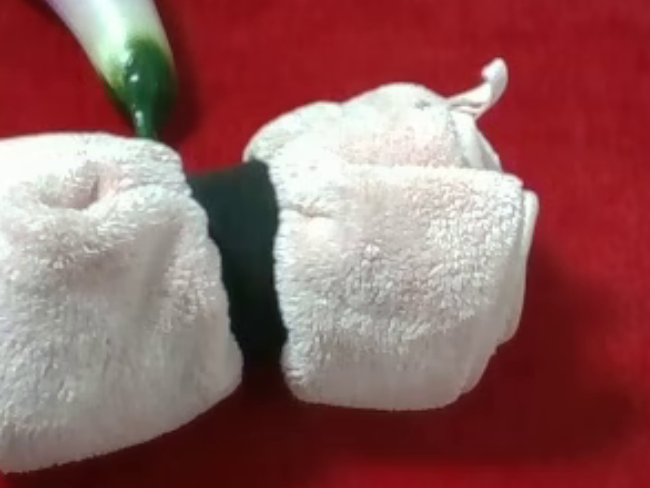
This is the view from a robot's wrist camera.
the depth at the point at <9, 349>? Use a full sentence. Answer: The estimated depth of the point at <9, 349> from the camera is 0.367 meters.
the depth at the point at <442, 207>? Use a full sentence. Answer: The estimated depth of the point at <442, 207> from the camera is 0.383 meters.
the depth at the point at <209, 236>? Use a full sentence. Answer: The estimated depth of the point at <209, 236> from the camera is 0.385 meters.
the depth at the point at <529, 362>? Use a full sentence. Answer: The estimated depth of the point at <529, 362> from the camera is 0.452 meters.
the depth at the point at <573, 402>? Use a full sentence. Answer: The estimated depth of the point at <573, 402> from the camera is 0.444 meters.
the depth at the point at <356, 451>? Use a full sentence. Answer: The estimated depth of the point at <356, 451> from the camera is 0.428 meters.
